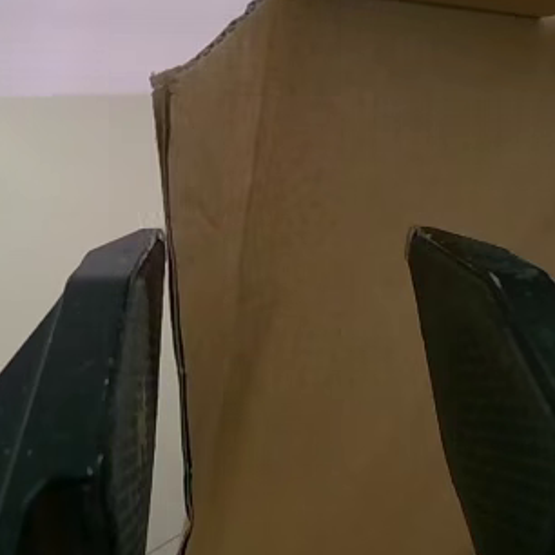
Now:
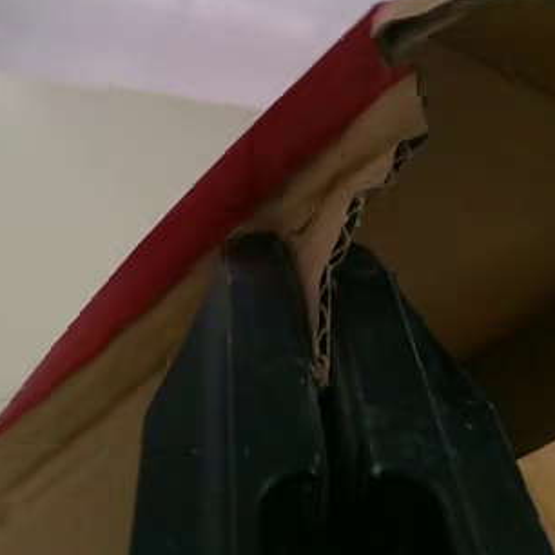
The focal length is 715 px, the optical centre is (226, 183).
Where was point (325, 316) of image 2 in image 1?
on the gripper
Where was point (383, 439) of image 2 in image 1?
on the gripper
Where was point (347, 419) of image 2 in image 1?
on the gripper
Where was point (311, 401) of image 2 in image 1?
on the gripper
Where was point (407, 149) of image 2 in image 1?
on the gripper
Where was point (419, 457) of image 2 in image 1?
on the gripper
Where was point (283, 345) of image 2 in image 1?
on the gripper
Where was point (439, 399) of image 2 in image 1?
on the gripper
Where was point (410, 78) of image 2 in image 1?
on the gripper
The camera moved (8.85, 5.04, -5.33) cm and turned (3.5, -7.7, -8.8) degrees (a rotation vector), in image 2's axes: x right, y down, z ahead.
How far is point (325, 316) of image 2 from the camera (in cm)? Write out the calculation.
Same point in image 1: it moves with the camera, so can't triangulate
Depth by eye: about 7.2 cm
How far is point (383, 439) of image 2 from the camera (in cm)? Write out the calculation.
Same point in image 1: it moves with the camera, so can't triangulate
Depth by eye: about 6.0 cm
